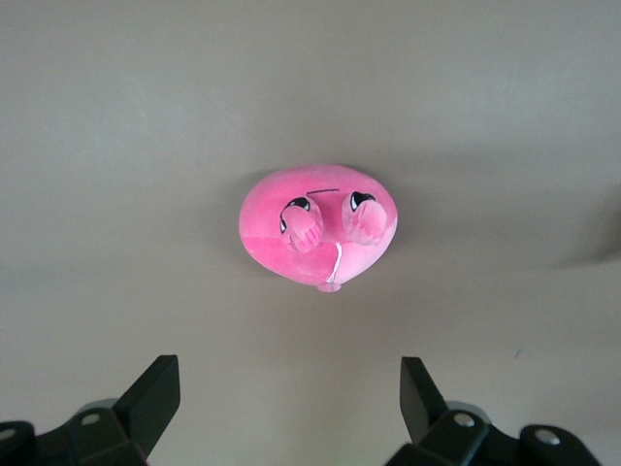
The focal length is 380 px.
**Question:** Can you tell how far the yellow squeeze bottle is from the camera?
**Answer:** No yellow squeeze bottle in view, so I can't say.

